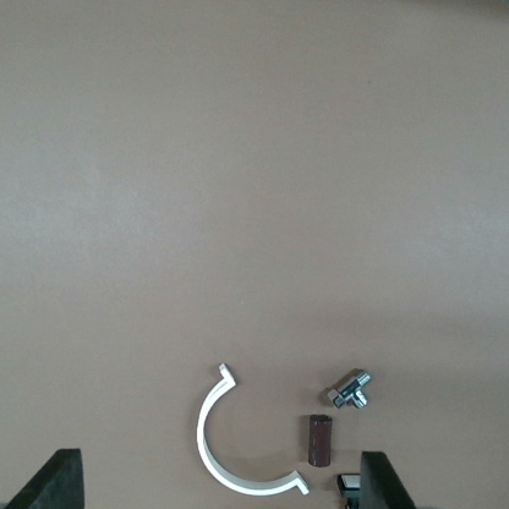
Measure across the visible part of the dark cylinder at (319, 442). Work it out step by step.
Actual span: about 6.6 cm
Endpoints: (318, 466), (321, 415)
Span in the image = sqrt((321 - 318)^2 + (466 - 415)^2) = 51 px
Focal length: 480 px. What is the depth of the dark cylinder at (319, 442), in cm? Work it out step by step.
Depth = focal length * actual span / span in the image = 480 * 6.6 / 51 = 62.1 cm
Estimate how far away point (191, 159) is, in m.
0.591
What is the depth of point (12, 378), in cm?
60.2
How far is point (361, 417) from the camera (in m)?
0.629
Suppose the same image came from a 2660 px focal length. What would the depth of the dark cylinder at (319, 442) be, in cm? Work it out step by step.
Depth = focal length * actual span / span in the image = 2660 * 6.6 / 51 = 344.2 cm
